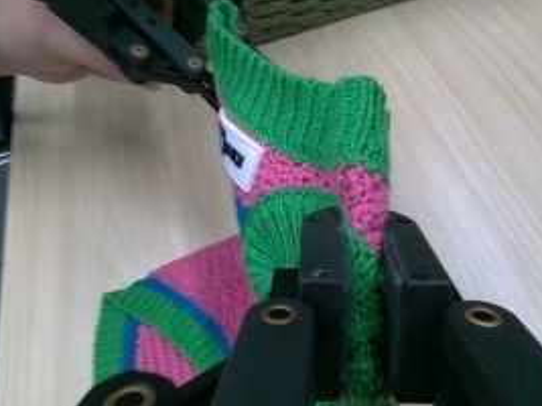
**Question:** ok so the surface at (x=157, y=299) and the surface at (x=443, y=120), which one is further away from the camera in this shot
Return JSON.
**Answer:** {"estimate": "surface at (x=443, y=120)"}

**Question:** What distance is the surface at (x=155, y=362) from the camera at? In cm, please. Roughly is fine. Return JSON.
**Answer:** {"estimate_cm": 22}

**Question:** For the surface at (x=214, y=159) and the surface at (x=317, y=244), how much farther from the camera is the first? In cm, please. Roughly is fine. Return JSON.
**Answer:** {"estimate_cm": 22}

